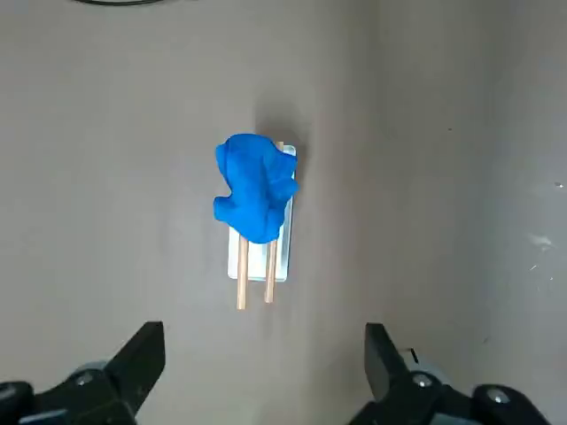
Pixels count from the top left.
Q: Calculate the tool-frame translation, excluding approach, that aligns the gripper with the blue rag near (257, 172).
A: 3.1 cm left, 7.2 cm up
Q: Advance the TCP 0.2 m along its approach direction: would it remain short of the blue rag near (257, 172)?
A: Yep
